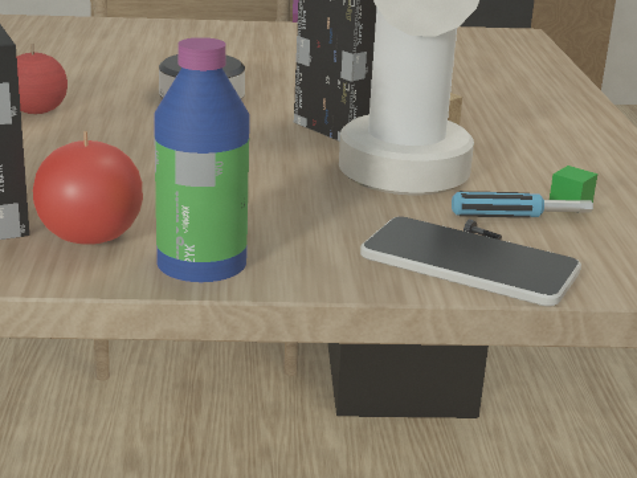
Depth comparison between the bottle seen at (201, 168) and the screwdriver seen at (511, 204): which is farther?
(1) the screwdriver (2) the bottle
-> (1) the screwdriver
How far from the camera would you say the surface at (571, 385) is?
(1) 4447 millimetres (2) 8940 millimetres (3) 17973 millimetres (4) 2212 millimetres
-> (4) 2212 millimetres
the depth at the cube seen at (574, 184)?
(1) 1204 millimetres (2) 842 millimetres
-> (2) 842 millimetres
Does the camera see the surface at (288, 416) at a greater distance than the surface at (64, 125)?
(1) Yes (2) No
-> (1) Yes
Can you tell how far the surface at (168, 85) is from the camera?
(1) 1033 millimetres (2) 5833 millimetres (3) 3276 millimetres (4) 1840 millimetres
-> (1) 1033 millimetres
